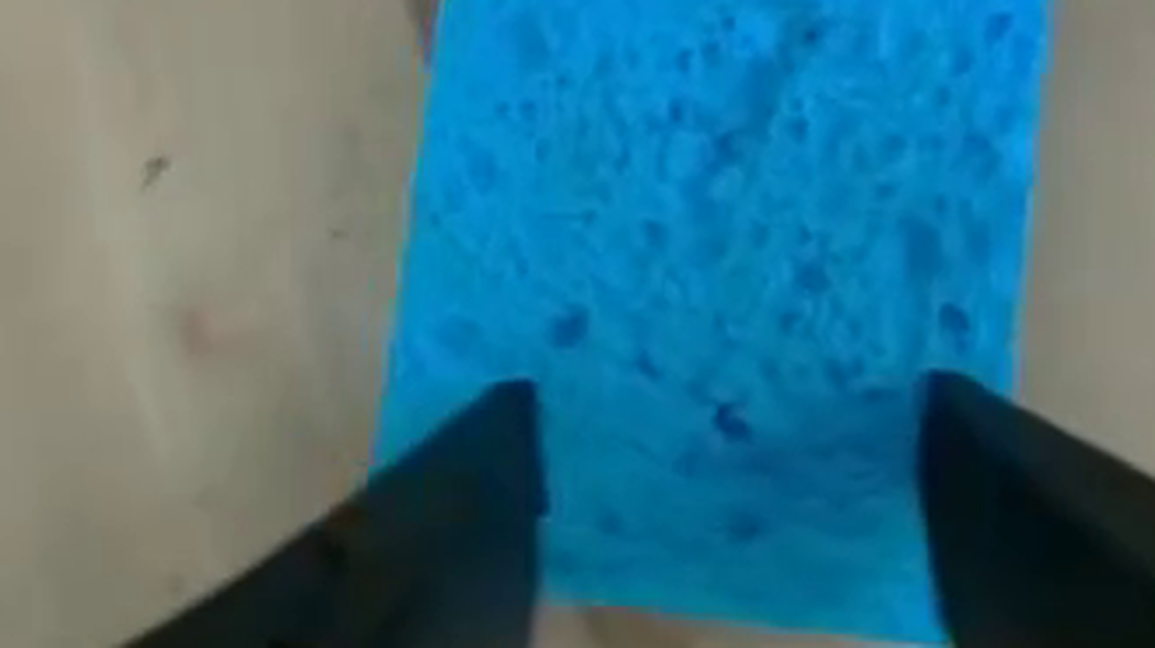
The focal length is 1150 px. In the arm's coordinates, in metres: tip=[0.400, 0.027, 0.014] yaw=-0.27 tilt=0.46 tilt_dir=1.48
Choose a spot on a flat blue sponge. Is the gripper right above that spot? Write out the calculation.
Flat blue sponge: pixel (733, 117)
Spot straight below the gripper: (755, 448)
Error right in the image: about -0.002 m
Error up in the image: about 0.033 m
Image right, in the arm's axes = (cos(yaw), sin(yaw)) = (cos(-0.27), sin(-0.27)) = (0.964, -0.267)
Image up, in the arm's axes = (-sin(yaw), cos(yaw)) = (0.267, 0.964)
Move = error right * image right + error up * image up = -0.002 * (0.964, -0.267) + 0.033 * (0.267, 0.964) = (0.007, 0.032) m
New position = tip + move = (0.400, 0.027) + (0.007, 0.032) = (0.407, 0.059) m
Distance to move = sqrt(0.007^2 + 0.032^2) = 0.033 m
Lined up (within 0.02 m)? 0.033 >= 0.02, so no
